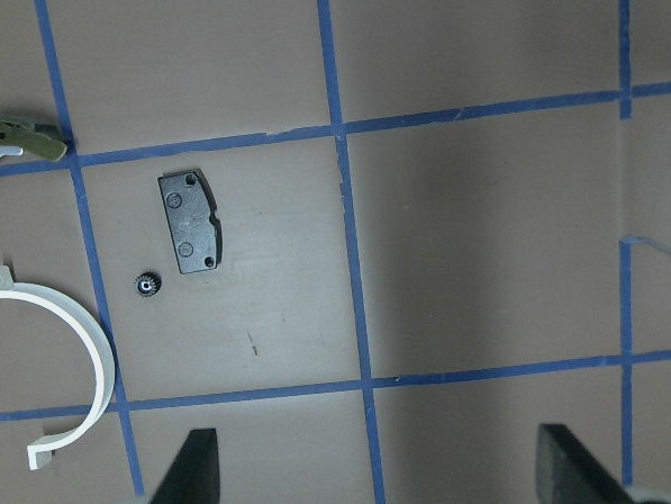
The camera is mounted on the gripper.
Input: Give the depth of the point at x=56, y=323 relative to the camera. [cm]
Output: about 49.8 cm
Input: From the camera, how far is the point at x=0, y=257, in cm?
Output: about 48.8 cm
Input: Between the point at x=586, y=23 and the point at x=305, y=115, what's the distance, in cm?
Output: about 24.5 cm
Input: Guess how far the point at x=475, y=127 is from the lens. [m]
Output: about 0.449 m
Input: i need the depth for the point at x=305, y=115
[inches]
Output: about 17.8 in
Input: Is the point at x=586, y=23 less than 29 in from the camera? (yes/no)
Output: yes
